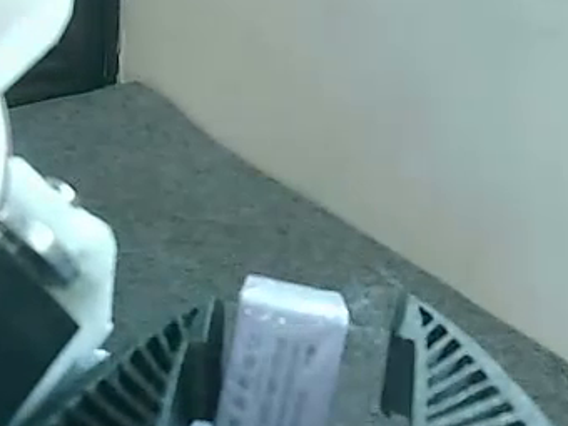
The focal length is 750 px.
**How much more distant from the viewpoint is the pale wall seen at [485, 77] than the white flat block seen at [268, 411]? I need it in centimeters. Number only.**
31.1

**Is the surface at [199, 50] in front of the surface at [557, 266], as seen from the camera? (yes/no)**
no

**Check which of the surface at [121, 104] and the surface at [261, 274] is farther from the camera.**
surface at [121, 104]

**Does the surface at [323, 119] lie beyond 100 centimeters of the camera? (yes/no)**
no

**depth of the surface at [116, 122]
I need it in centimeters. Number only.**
62.9

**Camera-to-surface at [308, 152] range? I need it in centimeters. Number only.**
55.1

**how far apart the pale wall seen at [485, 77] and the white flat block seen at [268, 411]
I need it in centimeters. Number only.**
35.0

